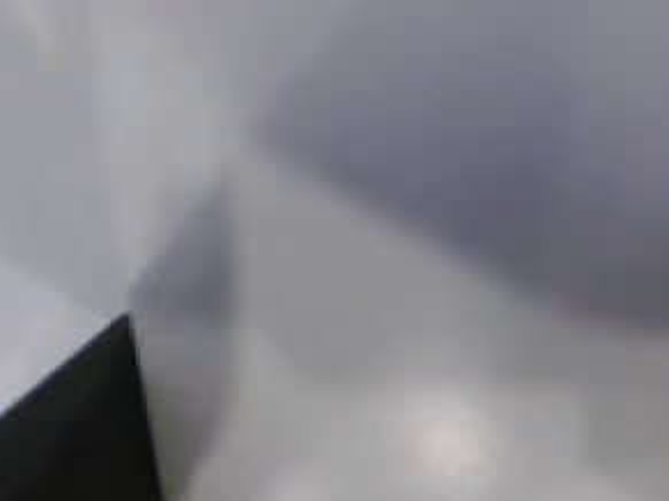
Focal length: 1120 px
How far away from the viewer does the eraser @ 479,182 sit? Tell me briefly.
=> It's 90 mm away.
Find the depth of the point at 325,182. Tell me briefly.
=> Roughly 92 mm.
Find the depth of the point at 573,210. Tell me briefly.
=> I'd say 90 mm.
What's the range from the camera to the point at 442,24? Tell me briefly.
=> The camera is 85 mm from the point at 442,24.
